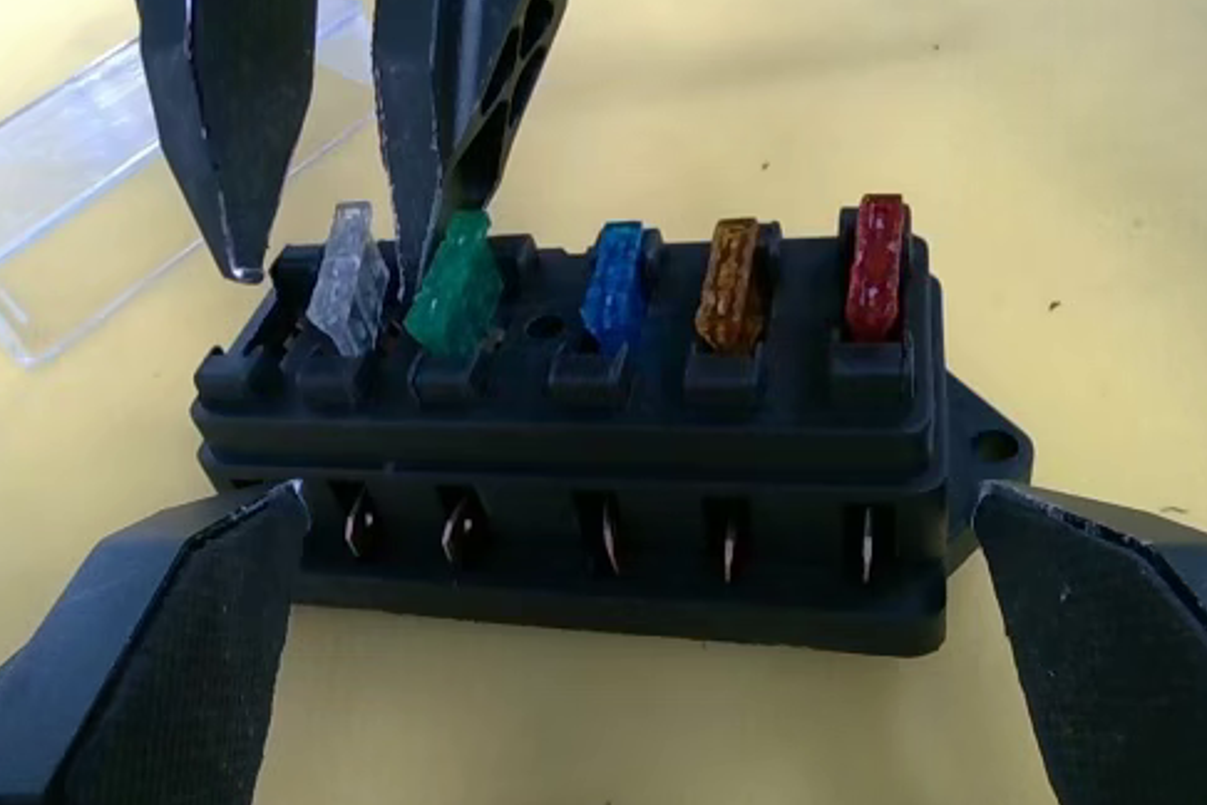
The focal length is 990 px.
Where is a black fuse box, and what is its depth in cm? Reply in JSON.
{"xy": [671, 488], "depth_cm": 11.1}
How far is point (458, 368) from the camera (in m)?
0.114
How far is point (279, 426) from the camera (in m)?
0.120
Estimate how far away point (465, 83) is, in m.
0.110
